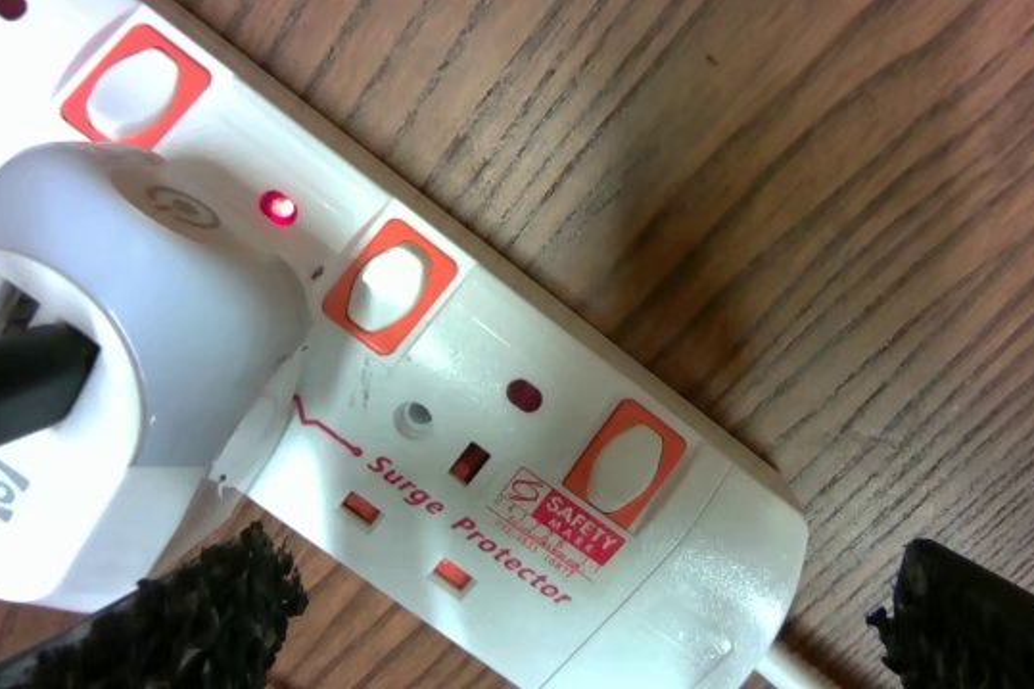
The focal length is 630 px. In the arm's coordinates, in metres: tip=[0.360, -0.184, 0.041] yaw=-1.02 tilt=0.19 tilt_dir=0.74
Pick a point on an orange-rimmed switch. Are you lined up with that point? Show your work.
Orange-rimmed switch: at (630, 459)
Spot straight below the gripper: (601, 495)
Gap right in the picture: about 0.006 m
Gap up in the picture: about 0.007 m
Picture right, in the arm's axes = (cos(yaw), sin(yaw)) = (cos(-1.02), sin(-1.02)) = (0.523, -0.852)
Picture up, in the arm's axes = (-sin(yaw), cos(yaw)) = (0.852, 0.523)
Move = gap right * picture right + gap up * picture up = 0.006 * (0.523, -0.852) + 0.007 * (0.852, 0.523) = (0.009, -0.001) m
Goal = tip + move = (0.360, -0.184) + (0.009, -0.001) = (0.369, -0.185) m
Distance to move = sqrt(0.009^2 + (-0.001)^2) = 0.009 m
Lined up (within 0.02 m)? 0.009 < 0.02, so yes
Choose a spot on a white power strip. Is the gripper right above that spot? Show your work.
White power strip: at (493, 467)
Spot straight below the gripper: (601, 495)
Gap right in the picture: about -0.020 m
Gap up in the picture: about 0.005 m
Picture right, in the arm's axes = (cos(yaw), sin(yaw)) = (cos(-1.02), sin(-1.02)) = (0.523, -0.852)
Picture up, in the arm's axes = (-sin(yaw), cos(yaw)) = (0.852, 0.523)
Move = gap right * picture right + gap up * picture up = -0.020 * (0.523, -0.852) + 0.005 * (0.852, 0.523) = (-0.006, 0.020) m
Goal = tip + move = (0.360, -0.184) + (-0.006, 0.020) = (0.354, -0.164) m
Distance to move = sqrt((-0.006)^2 + 0.020^2) = 0.021 m
Lined up (within 0.02 m)? 0.021 >= 0.02, so no
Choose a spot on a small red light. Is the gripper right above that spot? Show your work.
Small red light: at (281, 210)
Spot straight below the gripper: (601, 495)
Gap right in the picture: about -0.058 m
Gap up in the picture: about 0.053 m
Picture right, in the arm's axes = (cos(yaw), sin(yaw)) = (cos(-1.02), sin(-1.02)) = (0.523, -0.852)
Picture up, in the arm's axes = (-sin(yaw), cos(yaw)) = (0.852, 0.523)
Move = gap right * picture right + gap up * picture up = -0.058 * (0.523, -0.852) + 0.053 * (0.852, 0.523) = (0.015, 0.077) m
Goal = tip + move = (0.360, -0.184) + (0.015, 0.077) = (0.375, -0.107) m
Distance to move = sqrt(0.015^2 + 0.077^2) = 0.078 m
Lined up (within 0.02 m)? 0.078 >= 0.02, so no
